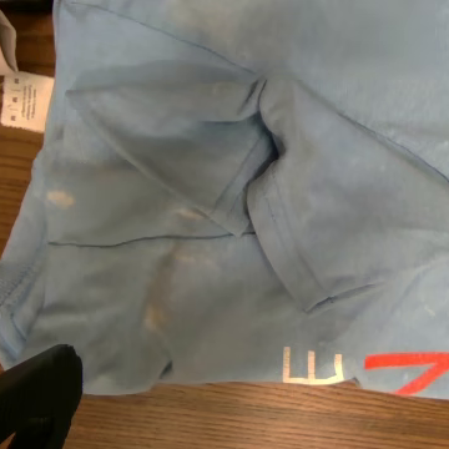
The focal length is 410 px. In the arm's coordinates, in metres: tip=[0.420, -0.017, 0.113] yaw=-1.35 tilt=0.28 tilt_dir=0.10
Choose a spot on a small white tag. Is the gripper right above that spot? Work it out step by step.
Small white tag: pixel (28, 86)
Spot straight below the gripper: (267, 251)
Gap right in the image ≈ -0.115 m
Gap up in the image ≈ 0.080 m
Image right, in the arm's axes = (cos(yaw), sin(yaw)) = (cos(-1.35), sin(-1.35)) = (0.219, -0.976)
Image up, in the arm's axes = (-sin(yaw), cos(yaw)) = (0.976, 0.219)
Move = gap right * image right + gap up * image up = -0.115 * (0.219, -0.976) + 0.080 * (0.976, 0.219) = (0.053, 0.130) m
Goal = tip + move = (0.420, -0.017) + (0.053, 0.130) = (0.473, 0.113) m
Length of the move = sqrt(0.053^2 + 0.130^2) = 0.140 m
Lined up (within 0.02 m)? 0.140 >= 0.02, so no
